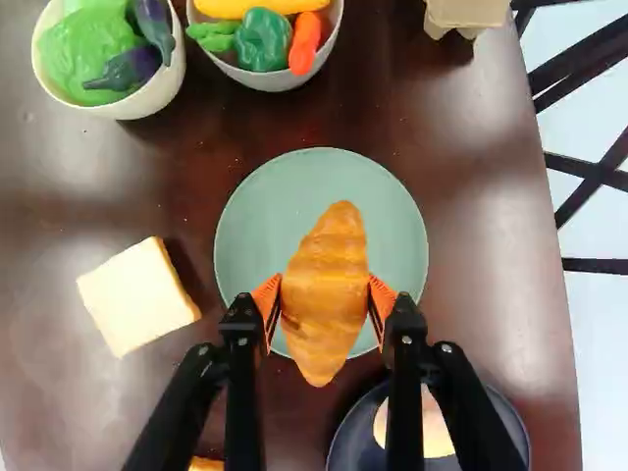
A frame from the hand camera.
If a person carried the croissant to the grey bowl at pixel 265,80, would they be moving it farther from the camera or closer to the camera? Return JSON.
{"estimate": "farther"}
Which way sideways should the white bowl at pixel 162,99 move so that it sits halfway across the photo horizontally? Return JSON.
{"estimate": "right"}
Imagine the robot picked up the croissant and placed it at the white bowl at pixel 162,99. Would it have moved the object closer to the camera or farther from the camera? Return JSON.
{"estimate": "farther"}
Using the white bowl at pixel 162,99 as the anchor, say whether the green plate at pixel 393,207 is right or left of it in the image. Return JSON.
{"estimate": "right"}
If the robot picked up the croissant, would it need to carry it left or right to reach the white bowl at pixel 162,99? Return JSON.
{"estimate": "left"}
